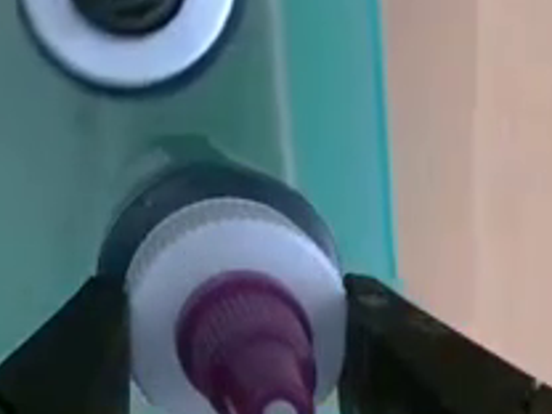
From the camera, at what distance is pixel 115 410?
8.2cm

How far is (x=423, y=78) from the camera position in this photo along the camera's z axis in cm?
21.0

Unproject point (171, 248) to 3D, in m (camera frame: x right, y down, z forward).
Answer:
(-0.012, 0.005, 0.098)

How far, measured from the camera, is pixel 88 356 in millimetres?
79

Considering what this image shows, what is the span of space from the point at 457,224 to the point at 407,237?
1.3cm

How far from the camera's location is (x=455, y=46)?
210 millimetres

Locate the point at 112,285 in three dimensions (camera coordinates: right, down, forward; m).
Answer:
(-0.020, 0.009, 0.101)

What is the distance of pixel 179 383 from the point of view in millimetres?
100

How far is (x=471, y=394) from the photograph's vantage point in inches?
3.00

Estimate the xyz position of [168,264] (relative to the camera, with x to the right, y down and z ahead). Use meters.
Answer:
(-0.012, 0.006, 0.098)

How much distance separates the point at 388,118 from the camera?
0.692ft

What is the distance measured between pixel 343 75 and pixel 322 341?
0.118 meters

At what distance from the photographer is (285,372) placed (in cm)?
8.9

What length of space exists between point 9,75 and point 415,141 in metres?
0.098

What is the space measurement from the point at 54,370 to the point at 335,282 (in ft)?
0.120

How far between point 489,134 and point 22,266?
0.117 metres

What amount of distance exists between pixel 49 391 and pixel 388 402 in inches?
1.29

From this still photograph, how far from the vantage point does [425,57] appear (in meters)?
0.209
